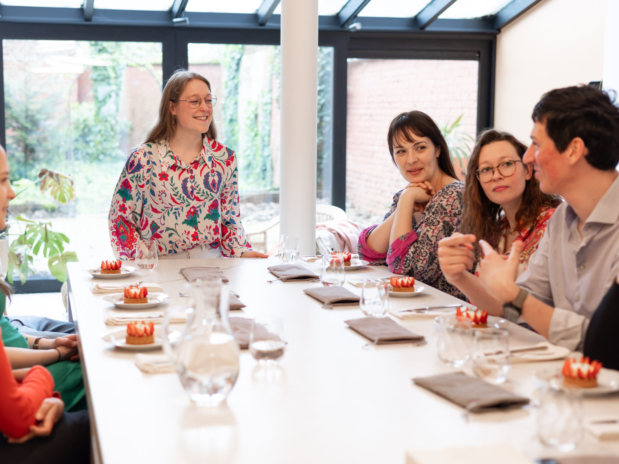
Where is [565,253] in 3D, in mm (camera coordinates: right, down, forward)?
(706, 59, 1771)

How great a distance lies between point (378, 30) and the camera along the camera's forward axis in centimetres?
574

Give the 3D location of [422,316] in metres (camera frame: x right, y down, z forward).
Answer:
(0.34, 0.25, 1.91)

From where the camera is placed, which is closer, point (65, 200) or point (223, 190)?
point (223, 190)

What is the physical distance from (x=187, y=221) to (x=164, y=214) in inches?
4.5

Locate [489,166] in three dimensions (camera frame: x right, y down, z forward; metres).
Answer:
(0.65, -0.24, 2.33)

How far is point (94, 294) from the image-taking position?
2238 millimetres

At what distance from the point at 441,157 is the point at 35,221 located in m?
3.68

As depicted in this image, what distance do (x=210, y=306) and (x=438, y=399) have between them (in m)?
0.49

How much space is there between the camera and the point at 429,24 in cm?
577

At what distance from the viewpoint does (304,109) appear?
401 centimetres

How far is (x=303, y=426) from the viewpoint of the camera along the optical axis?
1.16 m

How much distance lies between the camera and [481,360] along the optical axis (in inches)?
52.3

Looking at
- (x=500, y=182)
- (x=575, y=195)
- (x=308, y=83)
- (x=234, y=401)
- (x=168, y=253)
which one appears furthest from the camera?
(x=308, y=83)

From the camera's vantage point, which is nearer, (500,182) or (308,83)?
(500,182)

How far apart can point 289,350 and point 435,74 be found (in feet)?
16.1

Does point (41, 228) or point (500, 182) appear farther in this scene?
point (41, 228)

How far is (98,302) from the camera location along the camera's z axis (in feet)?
6.94

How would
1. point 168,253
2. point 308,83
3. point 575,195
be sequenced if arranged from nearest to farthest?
1. point 575,195
2. point 168,253
3. point 308,83

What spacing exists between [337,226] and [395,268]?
7.55ft

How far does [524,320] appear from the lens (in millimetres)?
1847

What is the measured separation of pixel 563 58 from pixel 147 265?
13.9 ft

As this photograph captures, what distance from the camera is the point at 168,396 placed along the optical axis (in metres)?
1.31
